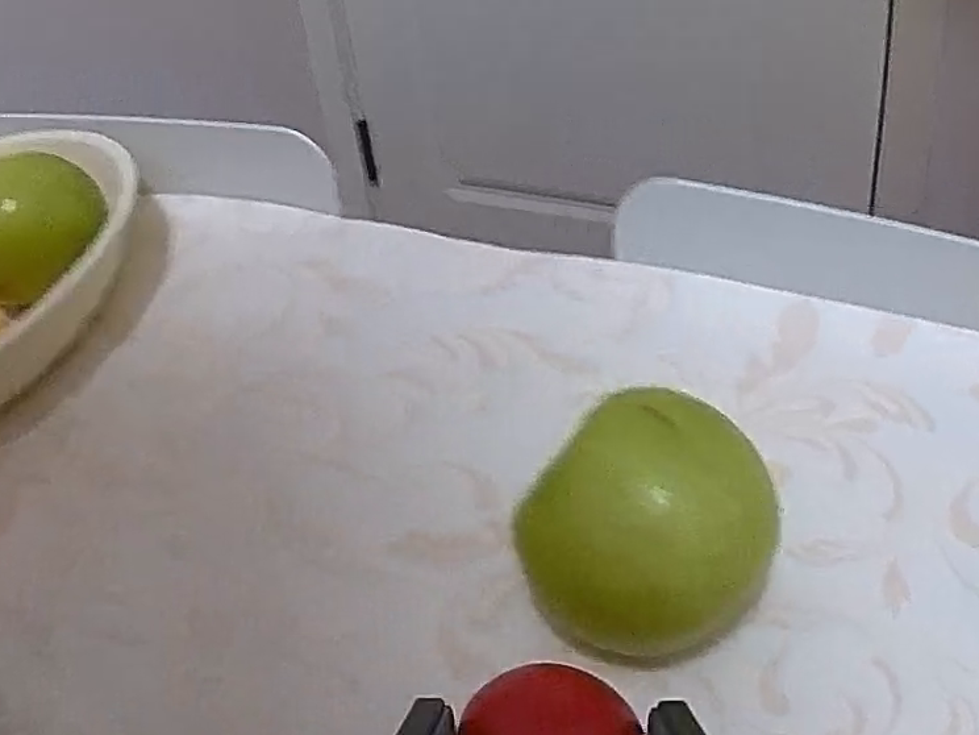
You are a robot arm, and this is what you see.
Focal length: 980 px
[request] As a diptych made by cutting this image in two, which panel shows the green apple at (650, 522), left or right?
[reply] right
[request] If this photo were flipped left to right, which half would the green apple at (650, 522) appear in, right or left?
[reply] left
